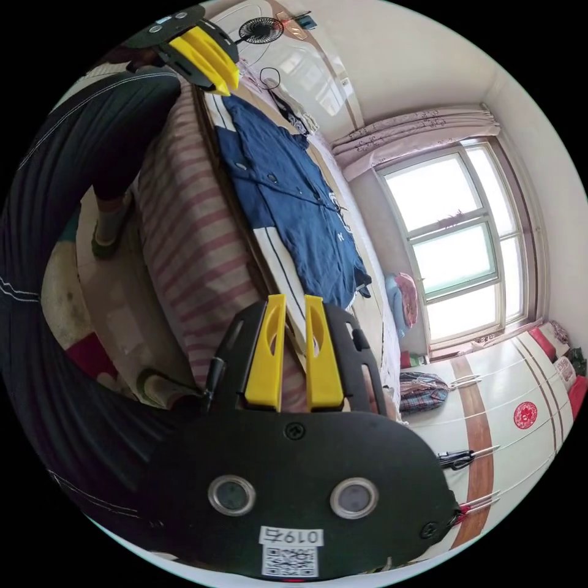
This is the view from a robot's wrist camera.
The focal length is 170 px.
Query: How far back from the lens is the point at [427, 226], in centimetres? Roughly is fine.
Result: 354 cm
